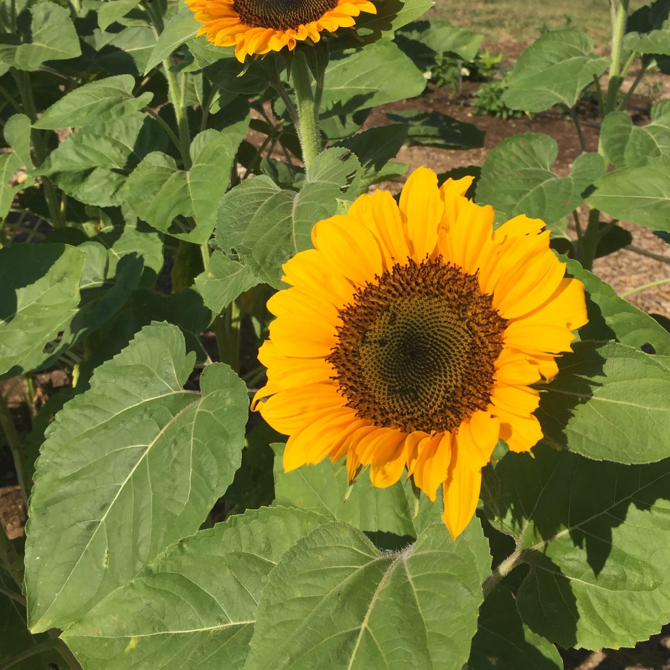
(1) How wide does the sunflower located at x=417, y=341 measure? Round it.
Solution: 14cm
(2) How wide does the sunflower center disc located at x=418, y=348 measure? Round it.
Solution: 7cm
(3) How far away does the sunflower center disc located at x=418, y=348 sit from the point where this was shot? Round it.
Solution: 44cm
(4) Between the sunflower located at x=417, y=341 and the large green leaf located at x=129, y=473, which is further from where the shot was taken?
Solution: The large green leaf
